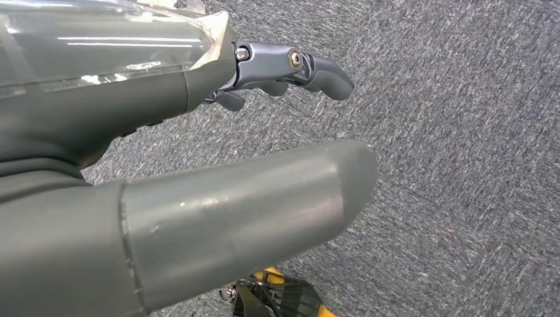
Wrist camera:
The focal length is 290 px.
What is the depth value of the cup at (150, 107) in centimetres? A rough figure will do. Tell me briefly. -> I can't tell, because I don't see any cup.
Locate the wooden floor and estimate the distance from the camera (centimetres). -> I can't tell, because I don't see any wooden floor.
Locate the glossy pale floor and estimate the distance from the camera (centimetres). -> I can't see the glossy pale floor here.
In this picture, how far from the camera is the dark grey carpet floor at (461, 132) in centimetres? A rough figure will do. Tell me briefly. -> I'd say 41 centimeters.
